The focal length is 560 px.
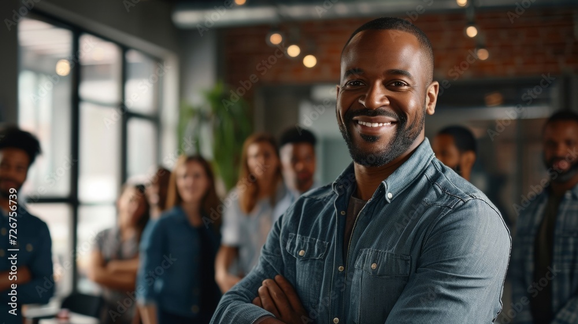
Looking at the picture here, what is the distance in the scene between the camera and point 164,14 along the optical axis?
229 inches

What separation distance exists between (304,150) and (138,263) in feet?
4.19

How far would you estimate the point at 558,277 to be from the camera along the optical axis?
2713 millimetres

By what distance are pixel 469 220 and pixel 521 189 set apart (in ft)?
15.3

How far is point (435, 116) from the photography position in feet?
18.3

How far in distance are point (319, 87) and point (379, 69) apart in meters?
4.81

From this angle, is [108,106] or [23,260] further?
[108,106]

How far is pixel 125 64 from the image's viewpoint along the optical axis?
18.1 feet

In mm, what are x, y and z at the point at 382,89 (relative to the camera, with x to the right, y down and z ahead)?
(221, -169, 1310)

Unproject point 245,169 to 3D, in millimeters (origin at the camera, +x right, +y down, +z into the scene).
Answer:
(-278, 50, 3602)

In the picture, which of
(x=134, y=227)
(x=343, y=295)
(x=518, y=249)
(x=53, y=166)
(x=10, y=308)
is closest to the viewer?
(x=343, y=295)

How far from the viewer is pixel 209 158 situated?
591 centimetres

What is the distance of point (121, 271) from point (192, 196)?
2.17 ft

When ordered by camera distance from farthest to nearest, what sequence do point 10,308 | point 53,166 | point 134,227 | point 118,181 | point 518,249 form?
point 118,181 > point 53,166 > point 134,227 > point 518,249 > point 10,308

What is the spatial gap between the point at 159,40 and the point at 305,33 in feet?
5.12

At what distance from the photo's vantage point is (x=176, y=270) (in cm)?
318

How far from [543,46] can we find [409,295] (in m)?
5.16

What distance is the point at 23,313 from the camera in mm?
2342

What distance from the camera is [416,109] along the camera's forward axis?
4.33 feet

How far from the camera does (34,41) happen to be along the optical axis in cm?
430

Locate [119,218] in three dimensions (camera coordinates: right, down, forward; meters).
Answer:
(-1.13, 0.38, 3.72)

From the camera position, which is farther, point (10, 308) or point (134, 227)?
point (134, 227)
